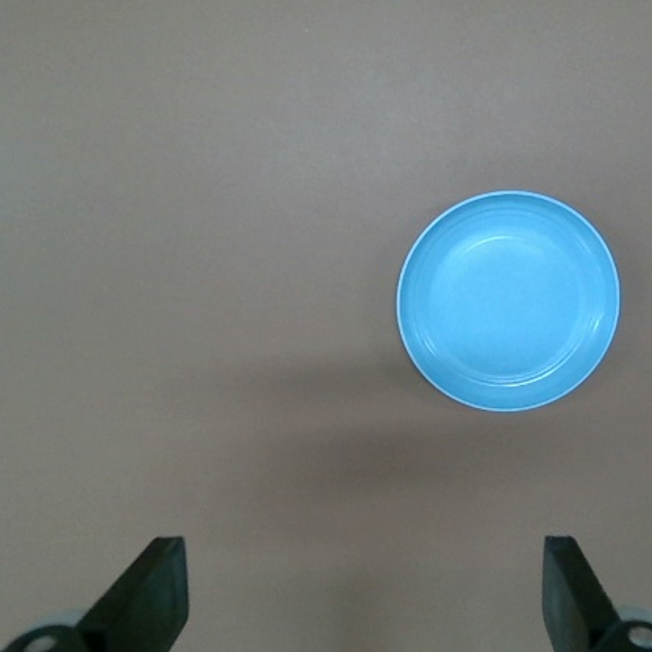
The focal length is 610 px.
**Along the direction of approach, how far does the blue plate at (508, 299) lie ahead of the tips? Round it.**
The remaining forward travel before the fingers are even with the blue plate at (508, 299) is 16 inches.

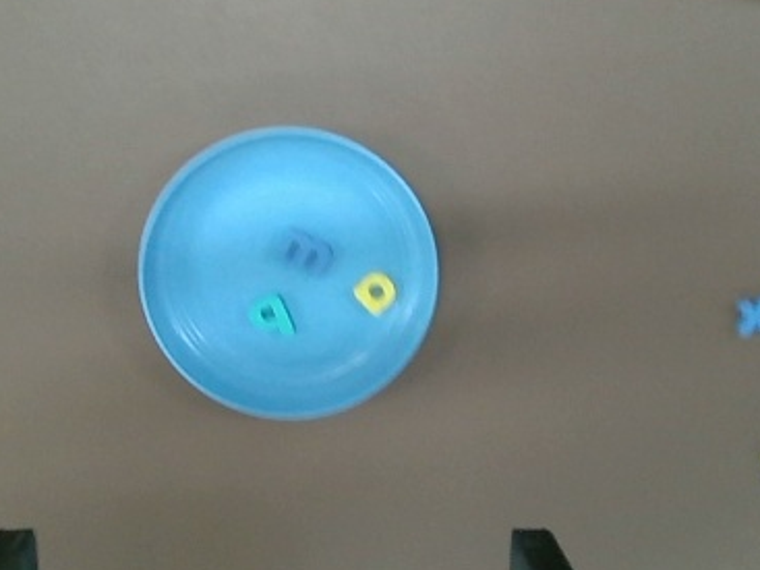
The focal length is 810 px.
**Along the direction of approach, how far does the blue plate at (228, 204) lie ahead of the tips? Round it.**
The remaining forward travel before the fingers are even with the blue plate at (228, 204) is 15 inches.

